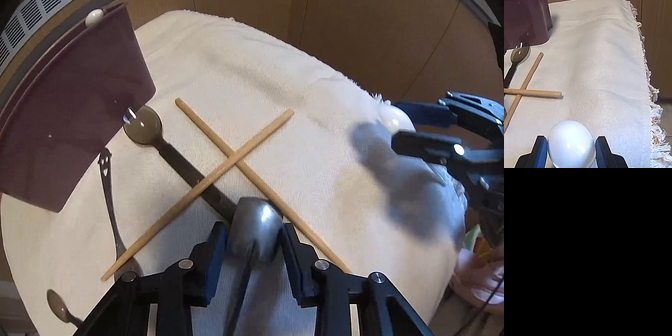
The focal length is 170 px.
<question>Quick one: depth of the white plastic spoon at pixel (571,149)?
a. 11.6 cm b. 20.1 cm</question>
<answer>a</answer>
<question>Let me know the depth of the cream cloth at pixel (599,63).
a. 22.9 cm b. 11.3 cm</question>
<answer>a</answer>
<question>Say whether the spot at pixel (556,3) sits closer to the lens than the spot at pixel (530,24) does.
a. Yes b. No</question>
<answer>b</answer>
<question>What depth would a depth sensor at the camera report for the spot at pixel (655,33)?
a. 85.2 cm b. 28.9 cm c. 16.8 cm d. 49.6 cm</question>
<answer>d</answer>
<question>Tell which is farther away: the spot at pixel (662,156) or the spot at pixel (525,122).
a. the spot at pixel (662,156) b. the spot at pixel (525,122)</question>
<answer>b</answer>
